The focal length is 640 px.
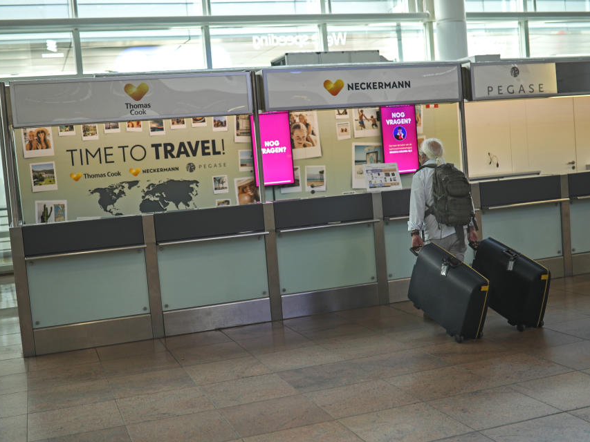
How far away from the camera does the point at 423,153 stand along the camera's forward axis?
564 centimetres

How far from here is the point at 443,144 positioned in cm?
750

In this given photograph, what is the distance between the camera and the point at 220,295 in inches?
232

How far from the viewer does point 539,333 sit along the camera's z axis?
496 cm

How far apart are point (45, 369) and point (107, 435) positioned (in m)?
1.69

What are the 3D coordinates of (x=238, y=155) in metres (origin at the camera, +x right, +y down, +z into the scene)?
(-0.59, -0.69, 6.79)

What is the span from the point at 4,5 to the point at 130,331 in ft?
23.2

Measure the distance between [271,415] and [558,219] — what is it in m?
4.72

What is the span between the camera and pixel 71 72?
1026 cm

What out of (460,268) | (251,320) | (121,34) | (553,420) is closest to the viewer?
(553,420)

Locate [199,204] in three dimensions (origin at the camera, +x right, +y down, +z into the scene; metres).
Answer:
(-0.99, -0.17, 6.67)

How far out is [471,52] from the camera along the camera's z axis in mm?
12211

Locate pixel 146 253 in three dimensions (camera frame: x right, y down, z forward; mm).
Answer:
(-1305, 284, 5643)

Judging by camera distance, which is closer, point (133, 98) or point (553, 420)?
point (553, 420)

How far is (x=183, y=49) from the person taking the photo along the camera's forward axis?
10729 millimetres

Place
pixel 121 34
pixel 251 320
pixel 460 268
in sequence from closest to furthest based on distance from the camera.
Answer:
pixel 460 268 → pixel 251 320 → pixel 121 34

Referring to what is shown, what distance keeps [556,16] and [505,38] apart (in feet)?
3.79

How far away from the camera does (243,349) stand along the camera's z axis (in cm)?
513

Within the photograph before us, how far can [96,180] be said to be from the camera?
6.27 meters

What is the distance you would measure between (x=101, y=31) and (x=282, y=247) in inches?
245

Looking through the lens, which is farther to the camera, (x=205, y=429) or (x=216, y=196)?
(x=216, y=196)

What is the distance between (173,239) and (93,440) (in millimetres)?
2444
